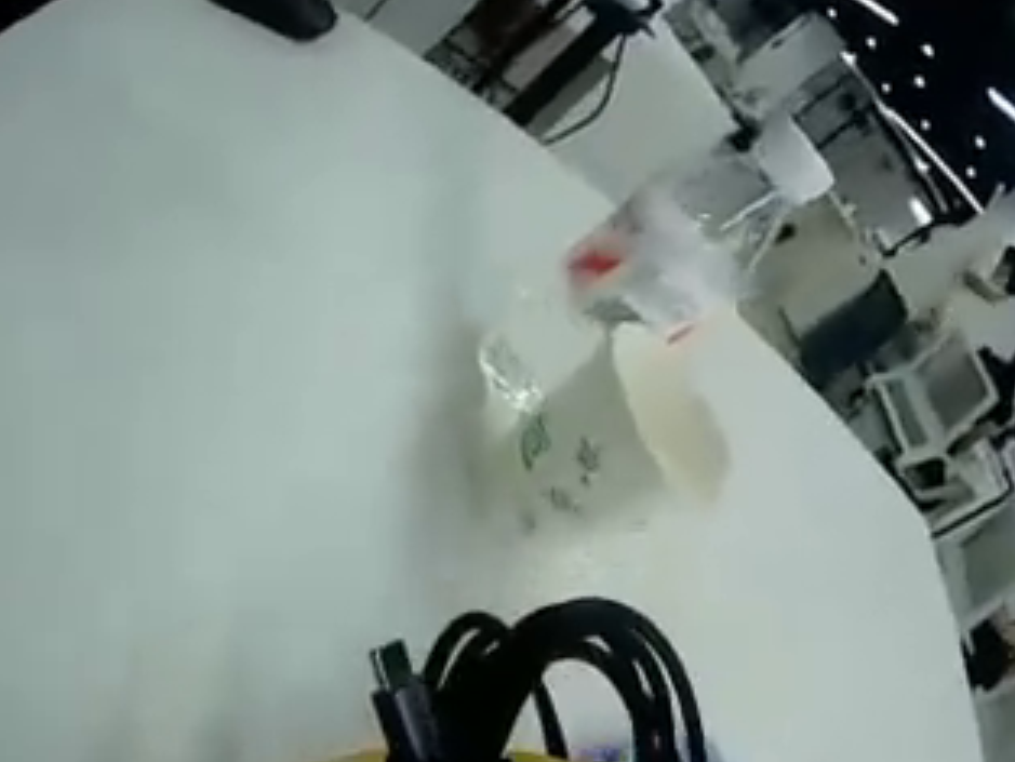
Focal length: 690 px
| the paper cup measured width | 57 mm |
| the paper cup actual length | 80 mm |
